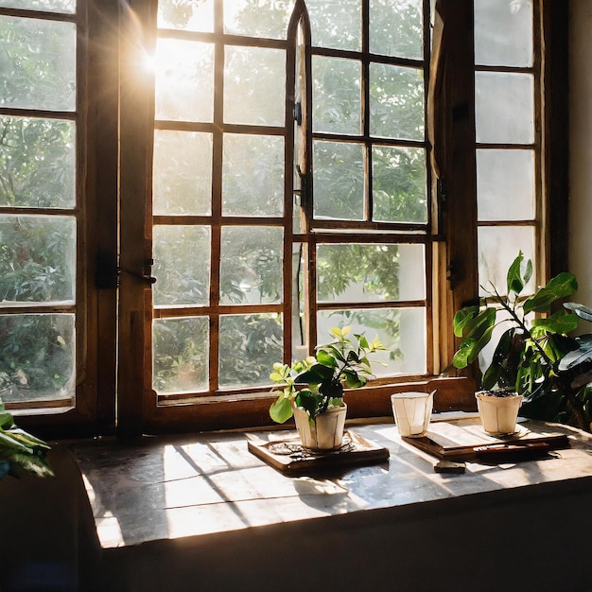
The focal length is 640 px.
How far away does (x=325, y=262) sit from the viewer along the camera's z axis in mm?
2316

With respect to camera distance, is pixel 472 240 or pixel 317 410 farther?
pixel 472 240

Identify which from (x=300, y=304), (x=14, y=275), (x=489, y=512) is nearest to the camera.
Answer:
(x=489, y=512)

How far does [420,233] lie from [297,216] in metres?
0.49

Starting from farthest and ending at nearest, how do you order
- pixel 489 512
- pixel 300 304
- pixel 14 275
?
pixel 300 304
pixel 14 275
pixel 489 512

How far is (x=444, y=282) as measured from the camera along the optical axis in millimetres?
2443

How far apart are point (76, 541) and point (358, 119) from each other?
1.70 meters

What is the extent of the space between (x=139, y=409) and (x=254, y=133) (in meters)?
0.99

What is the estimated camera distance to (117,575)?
50.4 inches

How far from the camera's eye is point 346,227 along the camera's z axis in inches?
90.9

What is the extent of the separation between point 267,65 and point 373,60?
0.41 m

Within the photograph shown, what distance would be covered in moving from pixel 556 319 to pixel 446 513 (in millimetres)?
940

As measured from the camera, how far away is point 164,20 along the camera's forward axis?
211 cm

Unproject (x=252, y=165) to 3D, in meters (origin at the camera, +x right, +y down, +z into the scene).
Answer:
(-0.15, -0.45, 2.20)

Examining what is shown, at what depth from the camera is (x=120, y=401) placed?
6.52ft

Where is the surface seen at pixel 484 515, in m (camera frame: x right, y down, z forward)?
(0.48, 0.56, 1.63)

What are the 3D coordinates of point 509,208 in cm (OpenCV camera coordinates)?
(86, -35, 257)

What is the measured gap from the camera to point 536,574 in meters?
1.70

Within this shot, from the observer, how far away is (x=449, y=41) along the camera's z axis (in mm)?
2410

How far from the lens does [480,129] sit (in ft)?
8.23

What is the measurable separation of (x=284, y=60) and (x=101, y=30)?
0.61m

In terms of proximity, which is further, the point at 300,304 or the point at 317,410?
the point at 300,304
